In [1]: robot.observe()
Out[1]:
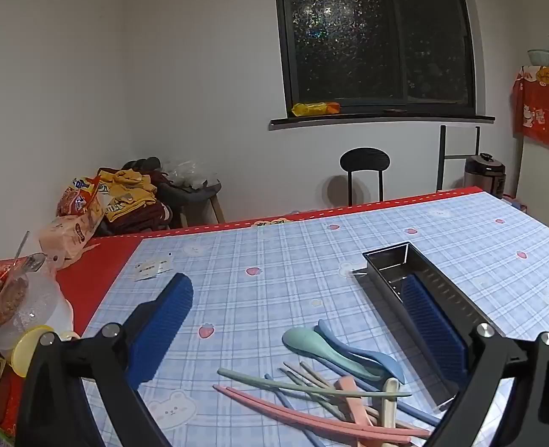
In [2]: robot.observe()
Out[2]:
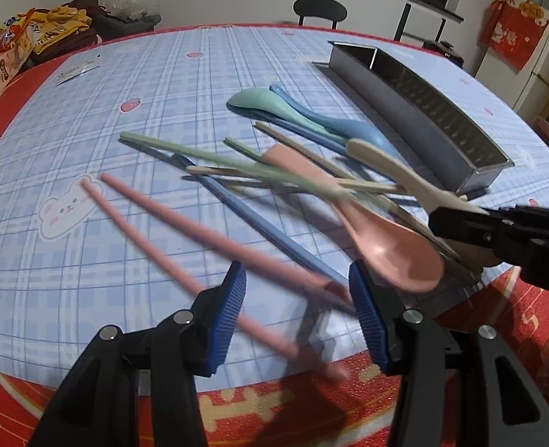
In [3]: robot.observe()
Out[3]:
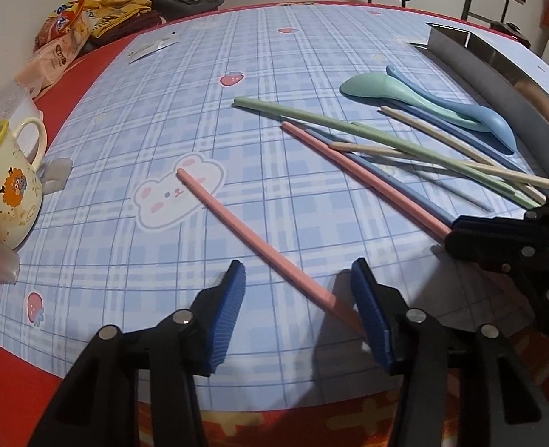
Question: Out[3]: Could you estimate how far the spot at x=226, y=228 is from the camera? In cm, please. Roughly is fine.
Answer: 15 centimeters

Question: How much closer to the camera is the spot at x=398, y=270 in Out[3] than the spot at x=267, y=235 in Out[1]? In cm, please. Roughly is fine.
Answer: 48 centimeters

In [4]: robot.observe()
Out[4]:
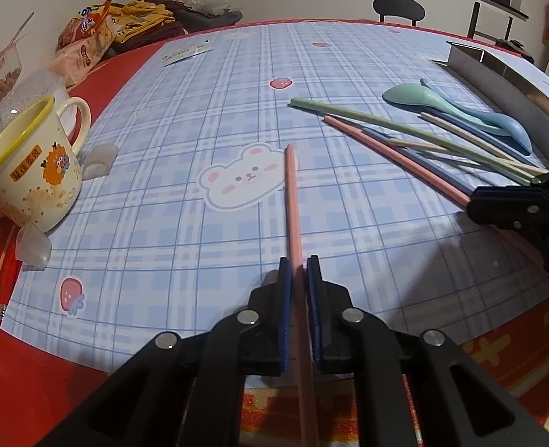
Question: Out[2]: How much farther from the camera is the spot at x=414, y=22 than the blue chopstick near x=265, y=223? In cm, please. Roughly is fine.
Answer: 91 centimeters

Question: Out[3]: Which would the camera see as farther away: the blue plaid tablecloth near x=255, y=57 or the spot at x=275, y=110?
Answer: the blue plaid tablecloth near x=255, y=57

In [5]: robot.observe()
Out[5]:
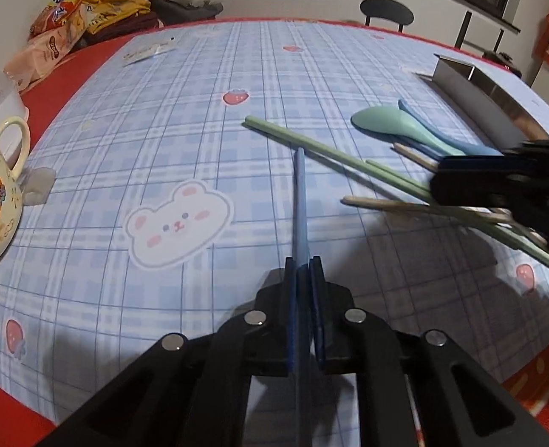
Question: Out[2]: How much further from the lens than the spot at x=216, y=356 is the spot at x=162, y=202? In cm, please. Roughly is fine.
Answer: 9 centimeters

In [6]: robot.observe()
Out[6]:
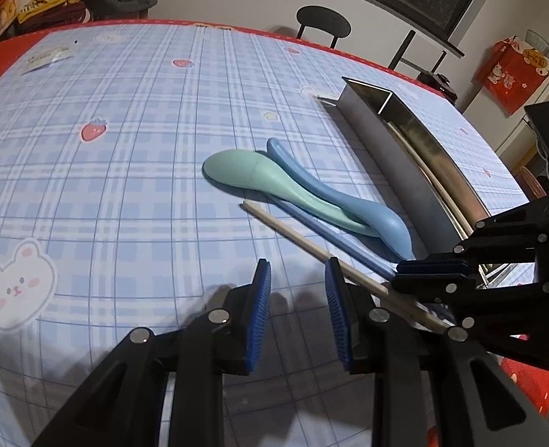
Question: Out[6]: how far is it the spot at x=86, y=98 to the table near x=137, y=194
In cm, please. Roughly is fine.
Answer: 15 centimeters

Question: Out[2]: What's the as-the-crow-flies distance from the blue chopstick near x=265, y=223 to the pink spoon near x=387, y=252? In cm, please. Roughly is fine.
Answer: 8 centimeters

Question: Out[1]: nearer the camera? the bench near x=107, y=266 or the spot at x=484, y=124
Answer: the bench near x=107, y=266

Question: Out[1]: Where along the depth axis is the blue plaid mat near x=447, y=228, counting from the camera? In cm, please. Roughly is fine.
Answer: 51 centimeters

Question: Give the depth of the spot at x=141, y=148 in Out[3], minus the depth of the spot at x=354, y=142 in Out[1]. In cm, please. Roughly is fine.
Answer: -113 centimeters

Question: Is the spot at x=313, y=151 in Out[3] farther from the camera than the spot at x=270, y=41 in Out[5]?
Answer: no

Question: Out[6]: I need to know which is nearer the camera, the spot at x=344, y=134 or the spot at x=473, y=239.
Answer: the spot at x=473, y=239

